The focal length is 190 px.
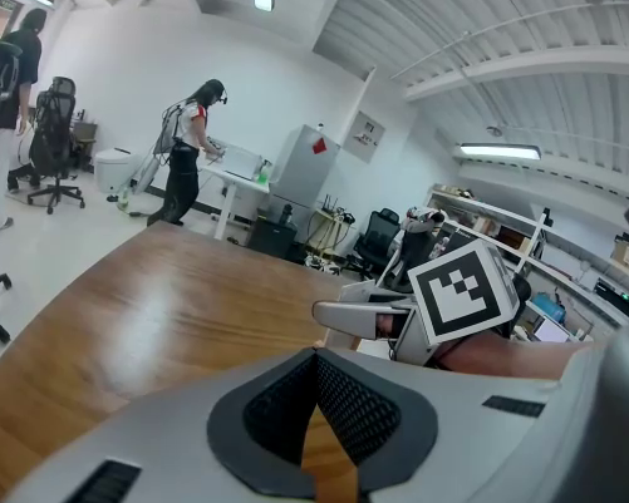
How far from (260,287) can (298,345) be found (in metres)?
0.153

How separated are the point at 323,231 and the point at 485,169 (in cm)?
345.4

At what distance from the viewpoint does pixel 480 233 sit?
7.408ft

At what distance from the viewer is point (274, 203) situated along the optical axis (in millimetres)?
2108

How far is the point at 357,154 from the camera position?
247.2cm

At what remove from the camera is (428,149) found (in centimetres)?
284.3

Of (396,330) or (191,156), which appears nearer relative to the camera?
(396,330)

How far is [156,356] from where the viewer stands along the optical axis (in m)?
0.167

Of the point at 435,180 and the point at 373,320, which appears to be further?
the point at 435,180

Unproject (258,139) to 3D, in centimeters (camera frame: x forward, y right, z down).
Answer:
(227.3, -75.9, -149.3)

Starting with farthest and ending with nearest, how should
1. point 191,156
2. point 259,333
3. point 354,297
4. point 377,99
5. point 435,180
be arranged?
point 435,180 > point 377,99 > point 191,156 > point 259,333 > point 354,297

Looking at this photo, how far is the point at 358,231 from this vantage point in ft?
9.703

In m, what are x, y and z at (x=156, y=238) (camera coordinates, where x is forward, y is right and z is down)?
(0.360, -0.359, -0.029)

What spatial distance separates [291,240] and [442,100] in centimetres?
298.4

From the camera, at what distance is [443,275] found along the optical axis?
12.7 centimetres

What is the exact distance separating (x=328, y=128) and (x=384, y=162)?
978 millimetres

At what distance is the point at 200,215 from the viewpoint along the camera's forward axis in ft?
7.593

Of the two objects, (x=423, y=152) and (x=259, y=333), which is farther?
(x=423, y=152)

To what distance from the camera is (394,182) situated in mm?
2882

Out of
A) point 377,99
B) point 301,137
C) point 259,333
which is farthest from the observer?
point 377,99

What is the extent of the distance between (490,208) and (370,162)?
75.85 inches

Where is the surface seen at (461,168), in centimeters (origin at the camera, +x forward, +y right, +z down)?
(321.2, 309.8, -176.6)

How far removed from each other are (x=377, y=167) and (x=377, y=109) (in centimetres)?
85.5
